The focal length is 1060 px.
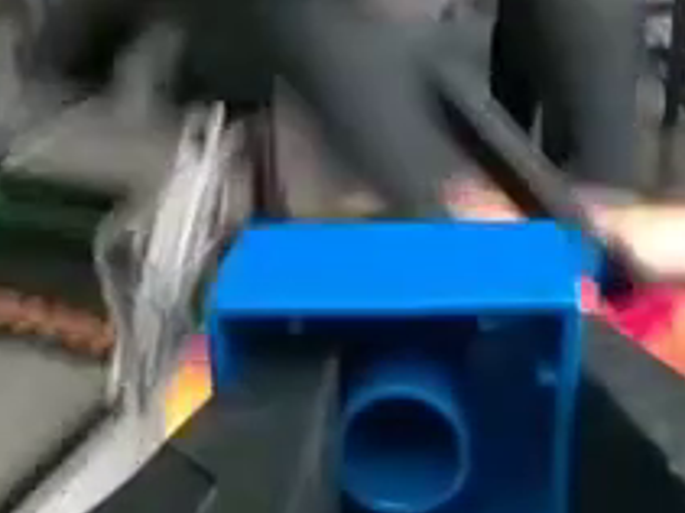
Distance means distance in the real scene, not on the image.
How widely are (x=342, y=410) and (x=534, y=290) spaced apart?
0.019m

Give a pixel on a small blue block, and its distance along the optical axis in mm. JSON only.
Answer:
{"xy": [400, 404], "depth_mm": 97}

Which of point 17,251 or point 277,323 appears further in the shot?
point 17,251

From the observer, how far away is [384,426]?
3.80 inches

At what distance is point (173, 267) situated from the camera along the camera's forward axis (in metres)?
0.508

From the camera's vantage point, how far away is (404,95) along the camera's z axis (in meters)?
0.200

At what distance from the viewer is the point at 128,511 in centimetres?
6.7

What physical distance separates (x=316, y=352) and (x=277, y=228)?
0.016 meters

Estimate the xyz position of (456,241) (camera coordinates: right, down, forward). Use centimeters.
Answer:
(1.1, -0.2, 10.3)

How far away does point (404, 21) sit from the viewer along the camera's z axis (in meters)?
0.217

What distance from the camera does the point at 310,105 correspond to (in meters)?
0.194

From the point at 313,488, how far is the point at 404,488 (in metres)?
0.016

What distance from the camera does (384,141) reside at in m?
0.188

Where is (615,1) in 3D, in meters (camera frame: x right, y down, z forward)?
(0.045, -0.042, 0.173)

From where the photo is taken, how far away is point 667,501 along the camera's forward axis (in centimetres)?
7.3
